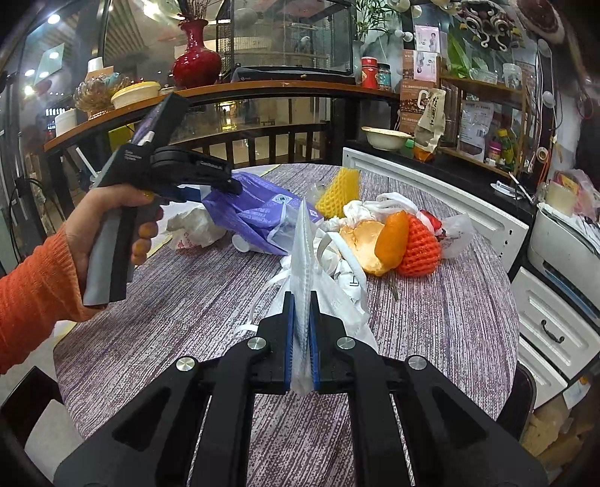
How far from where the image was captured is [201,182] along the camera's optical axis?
0.682 feet

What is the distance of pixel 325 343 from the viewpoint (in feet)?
0.254

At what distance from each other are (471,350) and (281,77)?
95.3 cm

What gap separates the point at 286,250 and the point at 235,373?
0.651 ft

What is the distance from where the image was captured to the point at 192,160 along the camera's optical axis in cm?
18.0

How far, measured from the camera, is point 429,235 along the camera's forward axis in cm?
23.0

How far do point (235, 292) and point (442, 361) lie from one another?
227 mm

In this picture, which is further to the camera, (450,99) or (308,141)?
(308,141)

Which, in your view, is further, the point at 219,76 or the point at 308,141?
the point at 308,141

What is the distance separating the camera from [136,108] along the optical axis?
0.487 m

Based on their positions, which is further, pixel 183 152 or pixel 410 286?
pixel 410 286

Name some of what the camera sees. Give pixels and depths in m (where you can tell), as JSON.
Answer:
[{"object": "white face mask", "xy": [303, 262], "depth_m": 0.112}, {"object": "printer", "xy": [563, 247]}, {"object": "round table", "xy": [431, 318], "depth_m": 0.206}]

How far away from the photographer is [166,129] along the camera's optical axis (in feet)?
0.564

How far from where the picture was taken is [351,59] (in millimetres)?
849

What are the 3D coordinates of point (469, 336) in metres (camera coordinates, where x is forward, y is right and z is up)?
(0.177, 0.174, -0.098)

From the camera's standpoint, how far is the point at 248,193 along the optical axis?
26.8 cm

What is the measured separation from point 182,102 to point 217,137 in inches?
46.18

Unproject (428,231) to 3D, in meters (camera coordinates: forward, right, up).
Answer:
(0.231, 0.142, 0.013)
